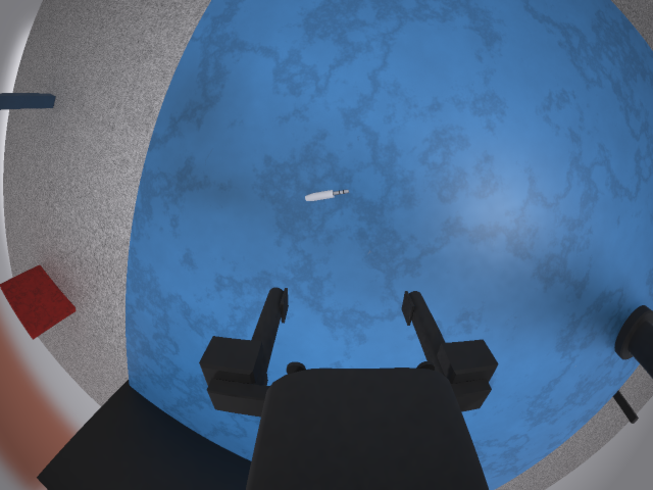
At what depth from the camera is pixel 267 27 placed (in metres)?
0.20

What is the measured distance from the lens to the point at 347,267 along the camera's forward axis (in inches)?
10.07

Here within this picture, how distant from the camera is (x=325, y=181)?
23.5cm

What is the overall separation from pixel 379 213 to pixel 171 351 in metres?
0.35

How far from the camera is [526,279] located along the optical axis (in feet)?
0.75

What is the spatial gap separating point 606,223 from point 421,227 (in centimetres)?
23.6

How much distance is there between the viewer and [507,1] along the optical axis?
14.6 cm

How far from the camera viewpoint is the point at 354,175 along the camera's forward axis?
0.752 ft

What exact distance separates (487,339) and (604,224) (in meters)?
0.20

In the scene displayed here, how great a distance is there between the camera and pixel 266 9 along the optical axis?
0.625ft

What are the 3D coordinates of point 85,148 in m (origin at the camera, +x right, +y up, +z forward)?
(-1.758, 0.702, 1.337)

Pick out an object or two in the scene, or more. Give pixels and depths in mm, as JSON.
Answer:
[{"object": "plug", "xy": [324, 195], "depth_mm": 232}]

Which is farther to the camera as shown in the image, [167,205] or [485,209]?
[167,205]

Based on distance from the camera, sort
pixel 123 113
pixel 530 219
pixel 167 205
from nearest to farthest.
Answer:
pixel 530 219, pixel 167 205, pixel 123 113

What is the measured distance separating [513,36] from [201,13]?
158.0cm

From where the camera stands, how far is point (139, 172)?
1.31 m

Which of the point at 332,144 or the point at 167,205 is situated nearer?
the point at 332,144

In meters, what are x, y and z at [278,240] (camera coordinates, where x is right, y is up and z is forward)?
(-0.047, 0.004, 0.259)
